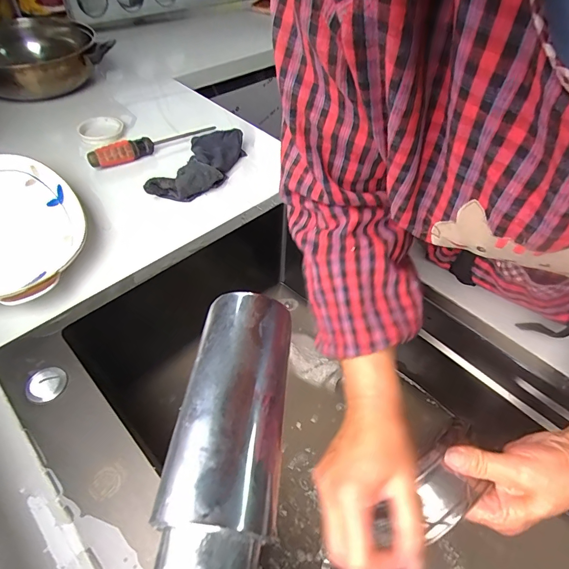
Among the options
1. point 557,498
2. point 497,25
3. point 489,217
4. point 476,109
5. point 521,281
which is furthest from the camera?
point 521,281

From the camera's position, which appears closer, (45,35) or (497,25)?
(497,25)

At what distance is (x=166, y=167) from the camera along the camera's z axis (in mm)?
684

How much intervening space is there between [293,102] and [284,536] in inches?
18.84

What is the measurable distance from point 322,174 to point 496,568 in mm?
502

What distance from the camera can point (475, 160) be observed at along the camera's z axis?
0.227 meters

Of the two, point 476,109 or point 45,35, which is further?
point 45,35

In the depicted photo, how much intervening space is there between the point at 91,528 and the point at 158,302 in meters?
0.260

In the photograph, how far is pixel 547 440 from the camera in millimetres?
316

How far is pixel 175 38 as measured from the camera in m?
1.137

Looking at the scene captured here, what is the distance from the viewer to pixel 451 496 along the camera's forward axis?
31.1cm

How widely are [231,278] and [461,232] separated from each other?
386mm

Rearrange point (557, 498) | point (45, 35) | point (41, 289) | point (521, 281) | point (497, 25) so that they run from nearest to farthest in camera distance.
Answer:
1. point (497, 25)
2. point (557, 498)
3. point (521, 281)
4. point (41, 289)
5. point (45, 35)

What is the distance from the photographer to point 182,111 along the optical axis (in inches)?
46.20

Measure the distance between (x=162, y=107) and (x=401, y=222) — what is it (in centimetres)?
104.4

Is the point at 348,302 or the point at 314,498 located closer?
the point at 348,302

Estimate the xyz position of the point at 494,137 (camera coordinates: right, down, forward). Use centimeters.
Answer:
(11.6, -8.1, 20.4)

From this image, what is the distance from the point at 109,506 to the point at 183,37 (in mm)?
1280

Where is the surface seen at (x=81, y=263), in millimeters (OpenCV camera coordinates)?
(-248, -26, 452)

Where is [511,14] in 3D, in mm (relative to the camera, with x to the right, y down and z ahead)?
(100, -119, 164)

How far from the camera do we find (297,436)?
1.752 ft

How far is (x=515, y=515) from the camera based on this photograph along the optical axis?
29.3 cm

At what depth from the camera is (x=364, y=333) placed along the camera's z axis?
1.099 feet
